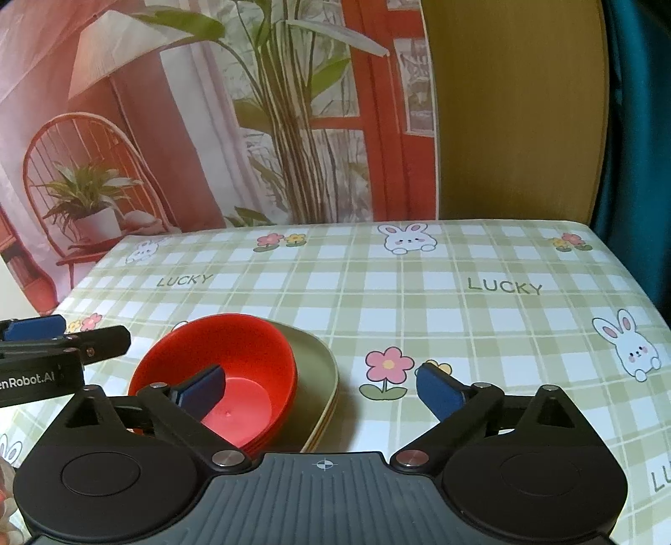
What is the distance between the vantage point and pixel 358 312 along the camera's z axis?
1.065 feet

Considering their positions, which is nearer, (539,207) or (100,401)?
(100,401)

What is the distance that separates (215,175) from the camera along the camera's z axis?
0.522 meters

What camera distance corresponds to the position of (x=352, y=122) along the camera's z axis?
420mm

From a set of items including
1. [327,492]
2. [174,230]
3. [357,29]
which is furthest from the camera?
[174,230]

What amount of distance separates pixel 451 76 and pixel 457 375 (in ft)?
1.342

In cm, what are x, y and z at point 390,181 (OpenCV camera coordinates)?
(11.1, -17.6, 47.1)

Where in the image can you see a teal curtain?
[638,126]

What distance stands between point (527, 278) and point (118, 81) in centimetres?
69.7

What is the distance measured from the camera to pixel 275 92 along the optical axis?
398 mm

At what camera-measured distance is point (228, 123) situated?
0.446m

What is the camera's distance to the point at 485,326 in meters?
0.276

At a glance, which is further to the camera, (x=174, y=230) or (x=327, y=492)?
(x=174, y=230)

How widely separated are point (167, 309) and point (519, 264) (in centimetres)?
45.8

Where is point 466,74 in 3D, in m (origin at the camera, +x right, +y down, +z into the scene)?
(0.217, -0.324, 0.348)

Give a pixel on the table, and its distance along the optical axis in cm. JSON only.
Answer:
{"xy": [461, 294], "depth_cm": 31.9}

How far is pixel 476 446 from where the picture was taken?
56 millimetres

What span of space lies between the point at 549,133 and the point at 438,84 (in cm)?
20.9

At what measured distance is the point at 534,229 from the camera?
1.326ft
